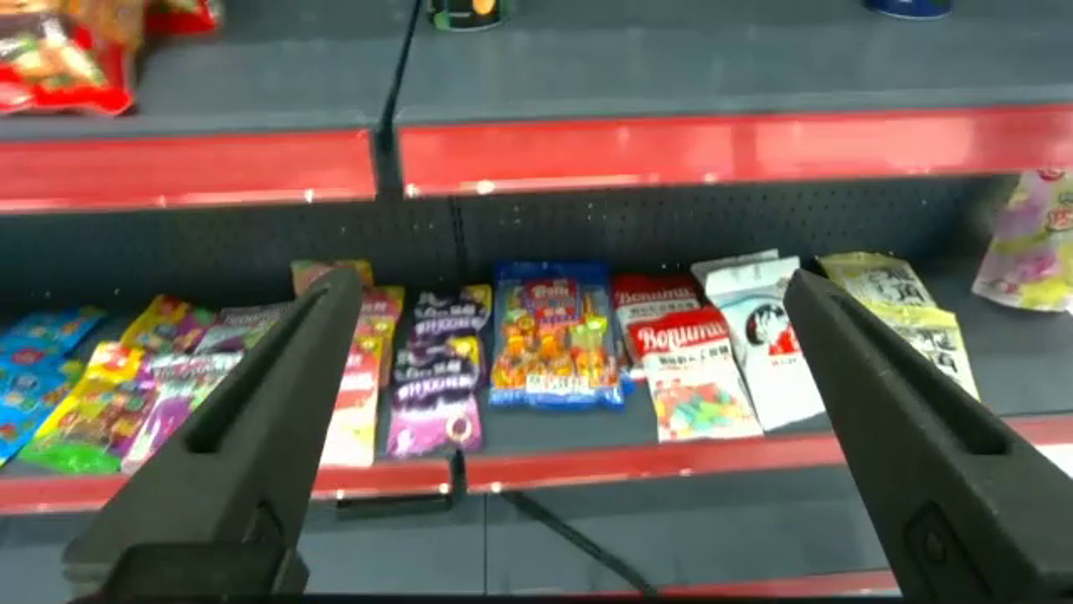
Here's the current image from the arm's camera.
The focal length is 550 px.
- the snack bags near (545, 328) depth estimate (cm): 71.3
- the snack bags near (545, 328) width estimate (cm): 15.5
